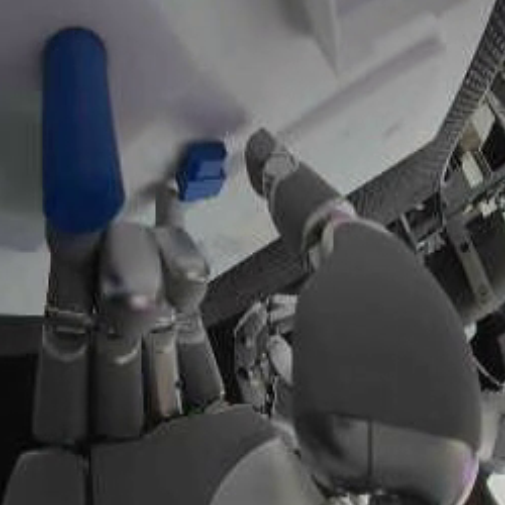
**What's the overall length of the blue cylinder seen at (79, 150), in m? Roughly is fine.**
0.04

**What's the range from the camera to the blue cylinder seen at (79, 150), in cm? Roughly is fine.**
4

